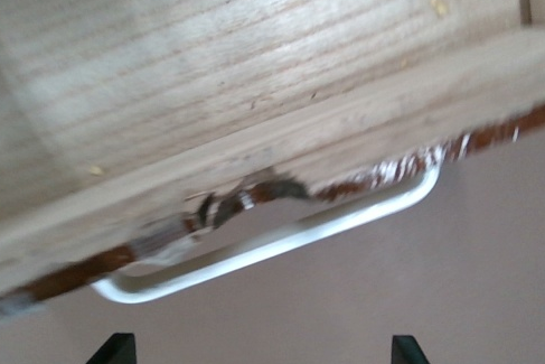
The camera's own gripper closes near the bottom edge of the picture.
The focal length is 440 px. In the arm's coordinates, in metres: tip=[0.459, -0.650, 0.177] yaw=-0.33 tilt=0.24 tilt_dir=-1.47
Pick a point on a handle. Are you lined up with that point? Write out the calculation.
Handle: pixel (275, 246)
Where the gripper would land: (252, 202)
Offset right in the picture ≈ 0.010 m
Offset up in the picture ≈ 0.014 m, ignoring height (the point only appears below the landing spot because of the viewpoint)
Picture right, in the arm's axes = (cos(yaw), sin(yaw)) = (cos(-0.33), sin(-0.33)) = (0.946, -0.324)
Picture up, in the arm's axes = (-sin(yaw), cos(yaw)) = (0.324, 0.946)
Move = offset right * picture right + offset up * picture up = 0.010 * (0.946, -0.324) + 0.014 * (0.324, 0.946) = (0.014, 0.010) m
New position = tip + move = (0.459, -0.650) + (0.014, 0.010) = (0.473, -0.640) m
Length of the move = sqrt(0.014^2 + 0.010^2) = 0.017 m
Lined up (within 0.02 m)? 0.017 < 0.02, so yes
